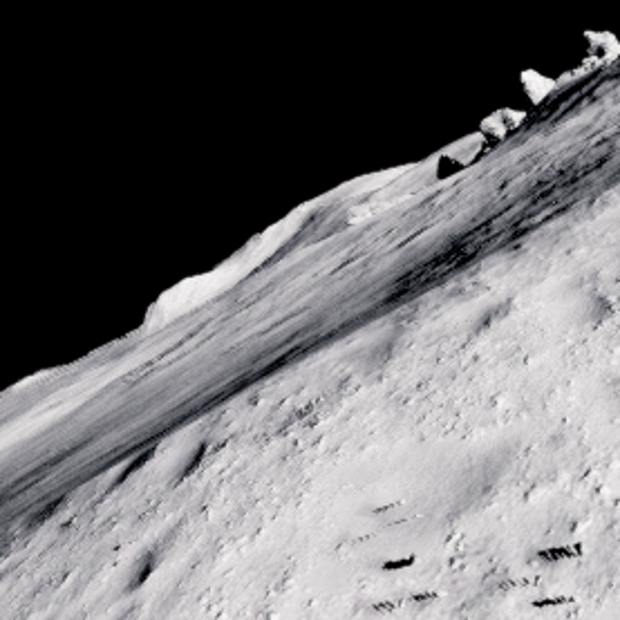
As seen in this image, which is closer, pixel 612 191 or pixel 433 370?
pixel 433 370

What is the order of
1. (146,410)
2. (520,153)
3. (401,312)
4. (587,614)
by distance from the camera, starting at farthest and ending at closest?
1. (520,153)
2. (146,410)
3. (401,312)
4. (587,614)

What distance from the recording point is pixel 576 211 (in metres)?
9.53

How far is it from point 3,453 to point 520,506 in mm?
19525

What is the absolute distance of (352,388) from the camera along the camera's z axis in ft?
23.2

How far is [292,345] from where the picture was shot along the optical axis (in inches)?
486

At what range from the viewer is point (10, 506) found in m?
11.5

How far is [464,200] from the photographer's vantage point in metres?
21.0

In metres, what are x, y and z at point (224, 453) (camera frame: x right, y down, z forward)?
(-0.78, 1.35, 7.03)

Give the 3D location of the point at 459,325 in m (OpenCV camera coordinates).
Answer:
(1.55, 0.15, 7.23)

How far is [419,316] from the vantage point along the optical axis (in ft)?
26.2

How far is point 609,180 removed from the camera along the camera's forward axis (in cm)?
1110

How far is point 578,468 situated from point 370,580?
157 cm

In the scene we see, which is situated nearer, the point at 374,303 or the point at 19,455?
the point at 374,303

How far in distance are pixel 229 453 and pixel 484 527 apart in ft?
9.73

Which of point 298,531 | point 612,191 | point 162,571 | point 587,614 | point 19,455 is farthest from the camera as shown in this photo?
point 19,455

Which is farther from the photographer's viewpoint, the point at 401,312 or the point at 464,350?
the point at 401,312

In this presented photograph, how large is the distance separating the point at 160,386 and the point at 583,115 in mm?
19328

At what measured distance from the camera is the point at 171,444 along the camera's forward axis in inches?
311

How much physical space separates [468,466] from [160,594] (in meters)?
2.52

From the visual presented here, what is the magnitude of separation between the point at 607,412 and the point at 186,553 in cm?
344

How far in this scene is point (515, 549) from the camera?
14.6 ft

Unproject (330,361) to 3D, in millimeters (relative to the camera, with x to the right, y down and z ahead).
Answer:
(250, 543, 7823)
